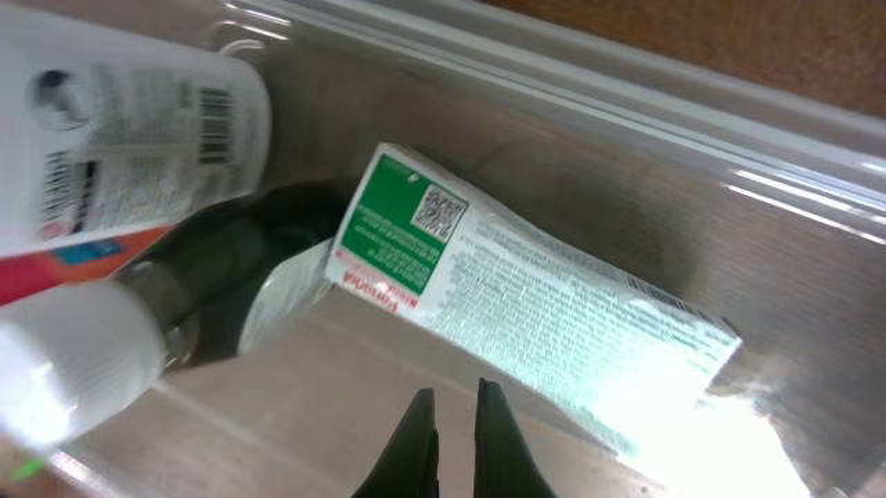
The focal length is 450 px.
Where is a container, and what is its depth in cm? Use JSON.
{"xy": [702, 177], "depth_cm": 14.5}
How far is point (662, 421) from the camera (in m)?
0.134
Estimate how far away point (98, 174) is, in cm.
12.5
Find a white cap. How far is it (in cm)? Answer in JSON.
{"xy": [80, 338], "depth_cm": 8.9}
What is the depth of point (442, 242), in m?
0.140
